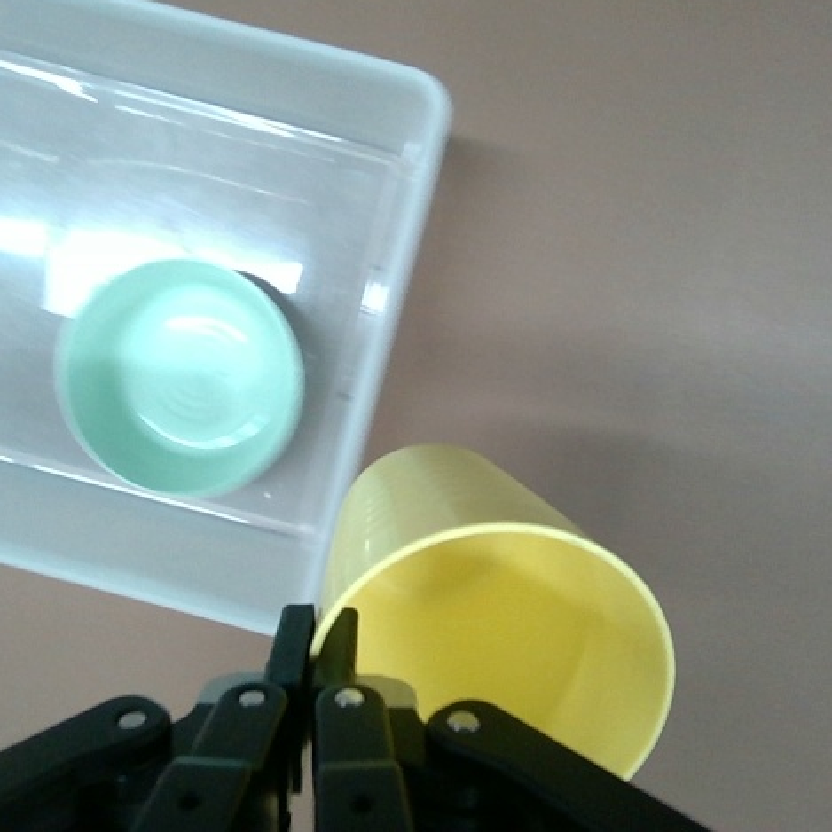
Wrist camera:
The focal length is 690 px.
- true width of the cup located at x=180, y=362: 13.5 centimetres
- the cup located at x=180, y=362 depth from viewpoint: 38.5 centimetres
